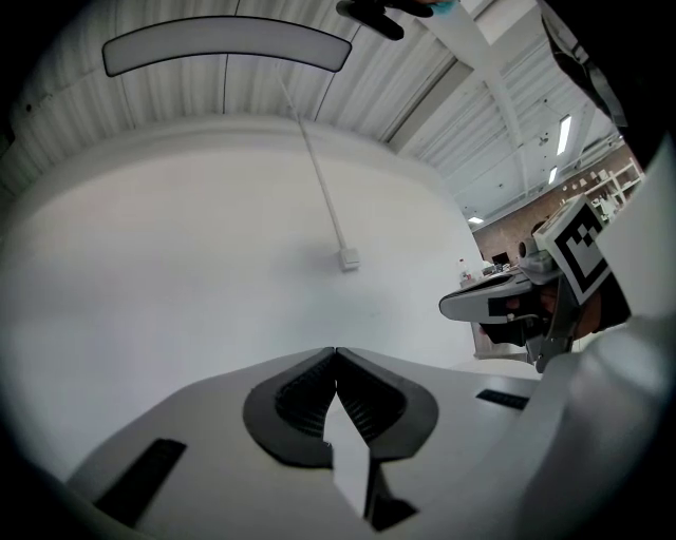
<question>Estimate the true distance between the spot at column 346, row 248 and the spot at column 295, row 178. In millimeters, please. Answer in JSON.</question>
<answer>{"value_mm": 459}</answer>
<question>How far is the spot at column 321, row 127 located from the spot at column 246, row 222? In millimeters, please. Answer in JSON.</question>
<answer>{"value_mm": 1113}</answer>
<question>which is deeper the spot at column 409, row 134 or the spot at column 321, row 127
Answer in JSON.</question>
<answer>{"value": "spot at column 409, row 134"}</answer>
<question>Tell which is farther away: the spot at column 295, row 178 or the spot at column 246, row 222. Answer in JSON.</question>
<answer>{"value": "spot at column 295, row 178"}</answer>
